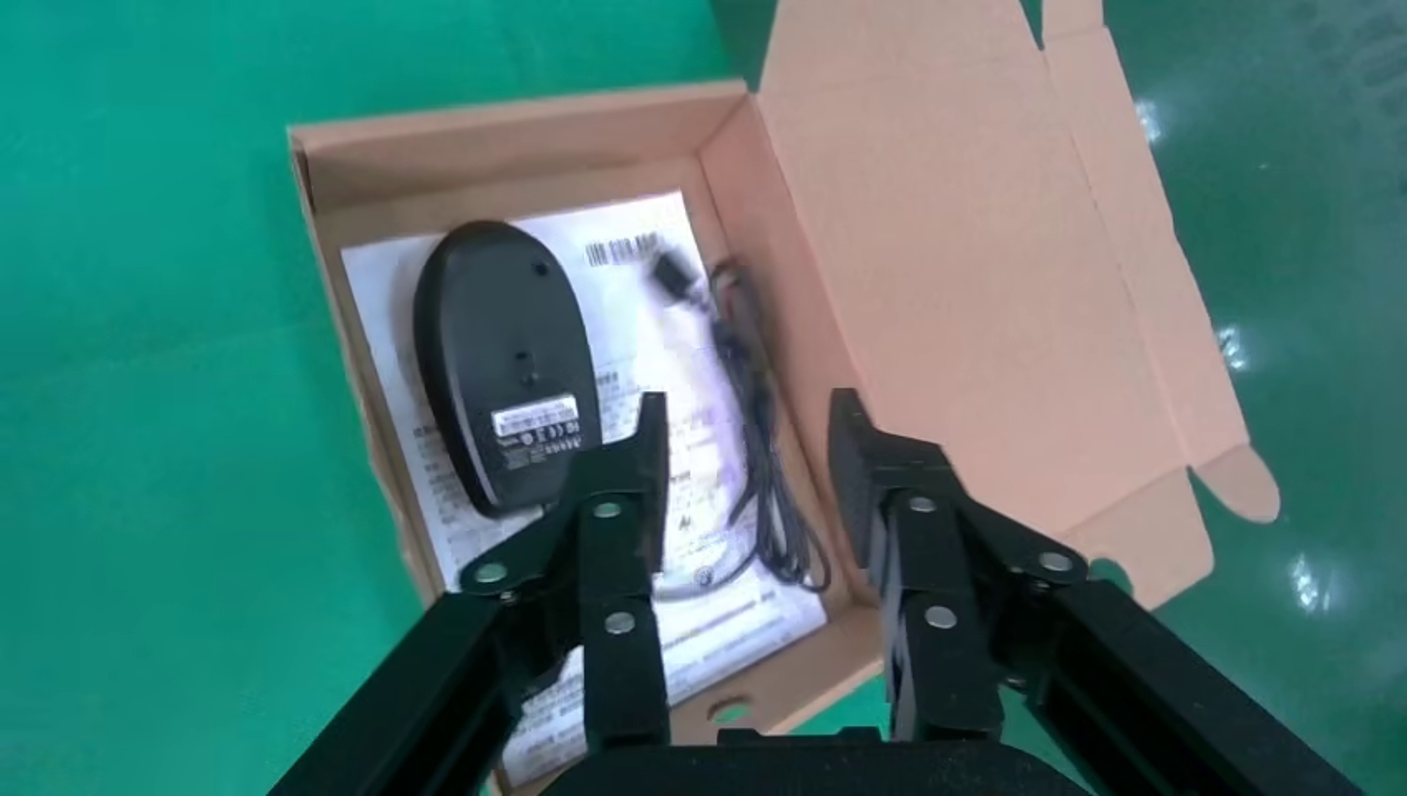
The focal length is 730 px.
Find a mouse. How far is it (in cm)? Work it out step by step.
Position in the image: (498, 357)
Opposite edges: (425, 388), (586, 340)
Size in pixels = √((586 − 425)² + (388 − 340)²) = 168 px
Real size ≈ 5.7 cm
Depth = focal length × real size ÷ size in pixels = 730 × 5.7 ÷ 168 = 24.8 cm
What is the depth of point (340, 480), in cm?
25.1
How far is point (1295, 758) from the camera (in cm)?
7.8
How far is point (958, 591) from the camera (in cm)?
10.4
